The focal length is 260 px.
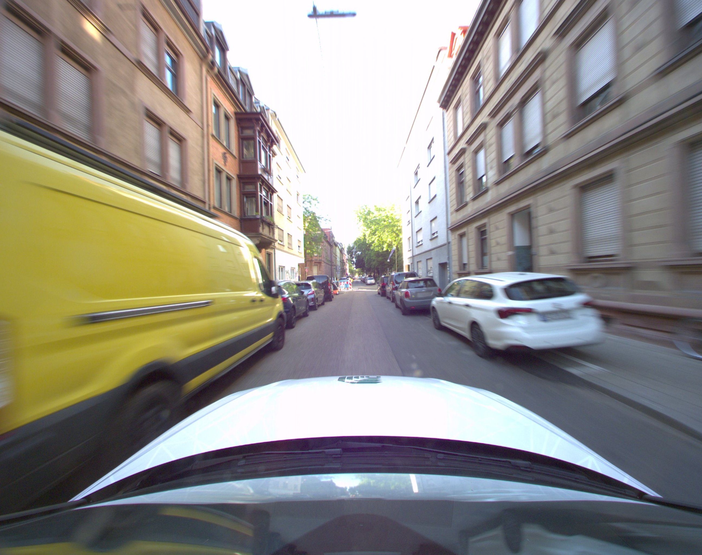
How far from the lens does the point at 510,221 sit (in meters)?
9.54

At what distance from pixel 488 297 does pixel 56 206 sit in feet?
17.4

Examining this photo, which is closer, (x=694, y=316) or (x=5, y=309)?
(x=5, y=309)

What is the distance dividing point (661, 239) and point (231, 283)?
24.6 feet

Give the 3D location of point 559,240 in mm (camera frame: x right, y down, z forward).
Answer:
(5618, -960, 7251)

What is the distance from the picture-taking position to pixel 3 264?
1.37 m

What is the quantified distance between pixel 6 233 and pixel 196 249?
165cm

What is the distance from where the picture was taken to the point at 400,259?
50996 millimetres

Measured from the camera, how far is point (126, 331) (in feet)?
6.65

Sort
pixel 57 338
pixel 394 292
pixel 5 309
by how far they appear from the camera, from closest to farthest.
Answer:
pixel 5 309 → pixel 57 338 → pixel 394 292

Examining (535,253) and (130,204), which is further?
(535,253)

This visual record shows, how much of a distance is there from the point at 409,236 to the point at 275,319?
77.9 feet

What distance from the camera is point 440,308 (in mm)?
7020

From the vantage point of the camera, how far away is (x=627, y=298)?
5432 millimetres

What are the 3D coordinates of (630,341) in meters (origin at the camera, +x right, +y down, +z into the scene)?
(5.28, 1.23, 5.04)

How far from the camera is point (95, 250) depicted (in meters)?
1.85

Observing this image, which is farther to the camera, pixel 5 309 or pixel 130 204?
pixel 130 204

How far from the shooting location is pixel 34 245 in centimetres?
151

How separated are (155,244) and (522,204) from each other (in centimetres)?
993

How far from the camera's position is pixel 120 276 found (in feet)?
6.62

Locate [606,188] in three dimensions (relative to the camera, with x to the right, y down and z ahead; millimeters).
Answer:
(5745, -1981, 6023)

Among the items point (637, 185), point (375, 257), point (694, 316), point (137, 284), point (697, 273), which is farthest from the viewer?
point (375, 257)

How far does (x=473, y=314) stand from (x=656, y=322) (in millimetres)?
3334
